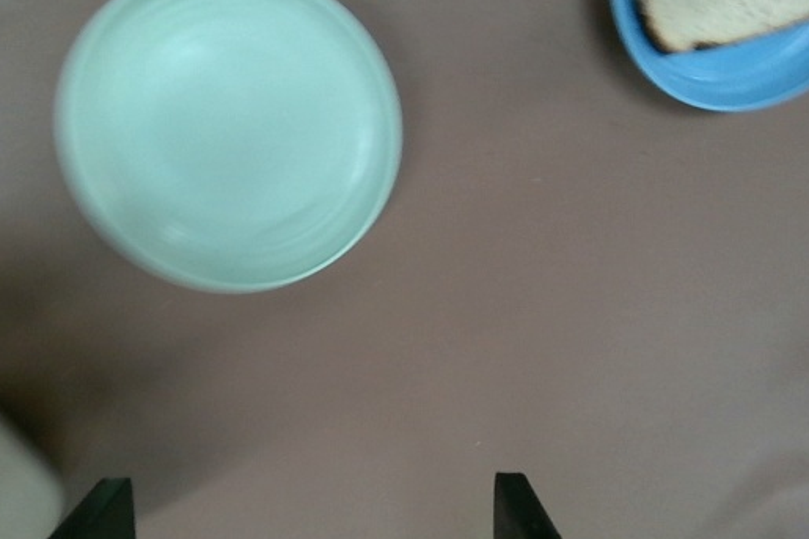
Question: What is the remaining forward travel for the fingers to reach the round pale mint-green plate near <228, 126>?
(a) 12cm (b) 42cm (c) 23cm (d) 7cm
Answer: c

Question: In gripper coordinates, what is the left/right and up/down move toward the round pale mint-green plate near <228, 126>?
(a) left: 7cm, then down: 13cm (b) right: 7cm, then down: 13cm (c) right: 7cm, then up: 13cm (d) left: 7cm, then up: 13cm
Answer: d

